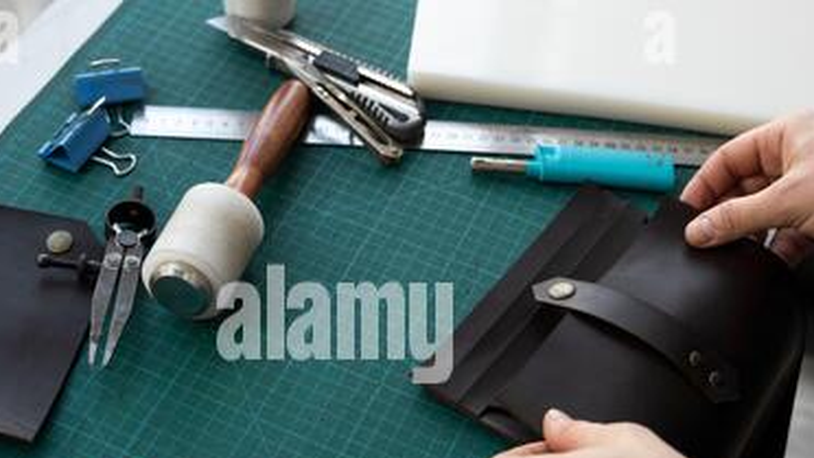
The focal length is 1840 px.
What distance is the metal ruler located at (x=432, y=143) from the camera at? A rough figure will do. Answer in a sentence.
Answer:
Relative to the camera, the metal ruler located at (x=432, y=143) sits at a depth of 98 centimetres.
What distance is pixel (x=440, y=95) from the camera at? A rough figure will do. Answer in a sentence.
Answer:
Relative to the camera, pixel (x=440, y=95) sits at a depth of 99 centimetres.
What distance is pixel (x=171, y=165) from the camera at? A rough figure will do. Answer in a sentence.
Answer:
Relative to the camera, pixel (x=171, y=165) sits at a depth of 96 centimetres.
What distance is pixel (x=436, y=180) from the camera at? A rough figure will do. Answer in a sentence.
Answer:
Relative to the camera, pixel (x=436, y=180) sits at a depth of 97 centimetres.
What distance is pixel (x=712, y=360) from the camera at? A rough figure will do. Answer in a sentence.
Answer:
Relative to the camera, pixel (x=712, y=360) sits at a depth of 83 centimetres.
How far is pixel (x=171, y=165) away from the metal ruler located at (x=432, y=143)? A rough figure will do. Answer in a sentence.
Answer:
Pixel (x=171, y=165) and the metal ruler located at (x=432, y=143) are 14 centimetres apart.
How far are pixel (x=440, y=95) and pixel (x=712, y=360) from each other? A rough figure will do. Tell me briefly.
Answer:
Pixel (x=440, y=95) and pixel (x=712, y=360) are 24 centimetres apart.
